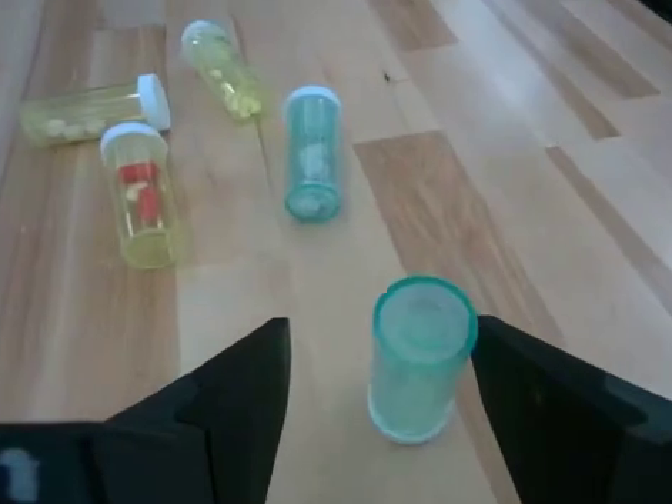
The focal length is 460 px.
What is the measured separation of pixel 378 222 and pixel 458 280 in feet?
0.138

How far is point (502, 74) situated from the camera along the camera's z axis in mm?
263

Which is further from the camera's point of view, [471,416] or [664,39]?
[664,39]

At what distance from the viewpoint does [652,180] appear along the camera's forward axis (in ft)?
0.690

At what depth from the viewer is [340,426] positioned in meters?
0.146

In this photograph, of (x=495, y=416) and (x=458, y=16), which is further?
(x=458, y=16)

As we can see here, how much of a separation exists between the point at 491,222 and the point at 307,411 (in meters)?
0.110

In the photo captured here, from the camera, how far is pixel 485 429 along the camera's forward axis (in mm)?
144

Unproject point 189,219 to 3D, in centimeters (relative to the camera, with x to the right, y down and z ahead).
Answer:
(-6.3, -1.4, 20.0)

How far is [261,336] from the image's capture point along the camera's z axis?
0.306ft

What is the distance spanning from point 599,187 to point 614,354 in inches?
3.36

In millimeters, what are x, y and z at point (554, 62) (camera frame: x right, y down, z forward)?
(130, -113, 271)

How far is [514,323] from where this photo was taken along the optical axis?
6.56 inches

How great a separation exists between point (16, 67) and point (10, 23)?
0.058 m

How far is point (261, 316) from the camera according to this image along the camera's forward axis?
17.0 cm

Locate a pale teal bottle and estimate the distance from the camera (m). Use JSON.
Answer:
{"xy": [420, 356], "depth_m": 0.097}

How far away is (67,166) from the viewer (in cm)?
22.1

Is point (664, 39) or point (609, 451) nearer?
point (609, 451)
